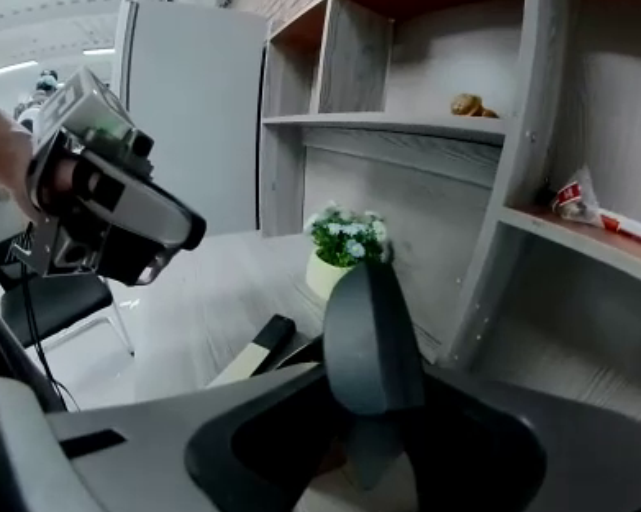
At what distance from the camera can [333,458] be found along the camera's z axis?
0.684 feet

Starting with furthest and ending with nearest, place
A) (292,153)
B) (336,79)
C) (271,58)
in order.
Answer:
(292,153)
(271,58)
(336,79)

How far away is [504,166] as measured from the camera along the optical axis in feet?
0.473

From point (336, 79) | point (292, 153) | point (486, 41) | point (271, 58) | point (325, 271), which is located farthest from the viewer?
point (292, 153)

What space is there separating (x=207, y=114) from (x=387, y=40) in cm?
75.8

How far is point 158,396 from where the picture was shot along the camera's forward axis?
28.8 centimetres

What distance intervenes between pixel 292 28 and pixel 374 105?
0.272 meters

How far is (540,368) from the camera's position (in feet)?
0.771

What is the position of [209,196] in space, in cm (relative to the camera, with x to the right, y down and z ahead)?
(-46.1, -23.9, 98.9)

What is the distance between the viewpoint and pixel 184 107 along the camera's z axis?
79.9cm

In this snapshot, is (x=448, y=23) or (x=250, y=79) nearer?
(x=448, y=23)

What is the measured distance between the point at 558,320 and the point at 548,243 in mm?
97

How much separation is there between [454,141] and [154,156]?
0.990 m

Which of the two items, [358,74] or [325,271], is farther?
[325,271]

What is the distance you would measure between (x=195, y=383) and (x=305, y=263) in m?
0.376

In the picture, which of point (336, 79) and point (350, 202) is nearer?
point (336, 79)

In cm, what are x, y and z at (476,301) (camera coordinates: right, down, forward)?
(14.1, 4.3, 19.9)

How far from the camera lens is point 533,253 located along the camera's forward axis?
0.231 m

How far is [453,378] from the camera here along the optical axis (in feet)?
0.258

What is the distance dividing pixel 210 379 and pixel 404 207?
1.322 ft

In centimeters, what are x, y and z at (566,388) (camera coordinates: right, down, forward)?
(30.1, 17.6, 20.2)

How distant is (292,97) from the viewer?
1.981ft

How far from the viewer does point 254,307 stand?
0.468 meters
